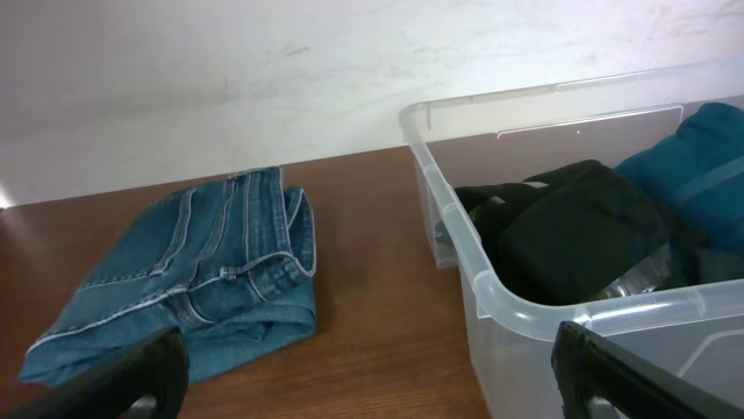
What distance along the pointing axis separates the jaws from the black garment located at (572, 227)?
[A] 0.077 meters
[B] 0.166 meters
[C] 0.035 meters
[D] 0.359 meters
B
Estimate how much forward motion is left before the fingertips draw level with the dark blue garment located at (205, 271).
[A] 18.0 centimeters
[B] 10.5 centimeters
A
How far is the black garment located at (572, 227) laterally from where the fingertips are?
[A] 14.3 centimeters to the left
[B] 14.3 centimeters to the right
B
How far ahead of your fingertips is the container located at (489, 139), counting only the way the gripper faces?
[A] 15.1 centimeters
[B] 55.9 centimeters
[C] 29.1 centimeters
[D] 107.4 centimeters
C
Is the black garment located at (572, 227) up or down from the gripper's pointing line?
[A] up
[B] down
B
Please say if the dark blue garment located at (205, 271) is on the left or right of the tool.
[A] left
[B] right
A
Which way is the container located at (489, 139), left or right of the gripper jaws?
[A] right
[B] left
A
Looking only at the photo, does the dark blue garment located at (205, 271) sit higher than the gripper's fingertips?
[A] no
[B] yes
B
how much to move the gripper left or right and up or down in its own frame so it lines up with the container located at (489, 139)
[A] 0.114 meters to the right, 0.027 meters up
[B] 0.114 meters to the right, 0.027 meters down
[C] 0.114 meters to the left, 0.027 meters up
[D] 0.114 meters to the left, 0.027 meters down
B
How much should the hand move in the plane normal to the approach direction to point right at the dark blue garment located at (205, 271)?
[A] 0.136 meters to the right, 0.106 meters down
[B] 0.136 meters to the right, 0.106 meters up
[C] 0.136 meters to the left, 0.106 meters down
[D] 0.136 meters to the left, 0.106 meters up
C
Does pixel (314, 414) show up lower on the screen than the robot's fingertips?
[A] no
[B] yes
B
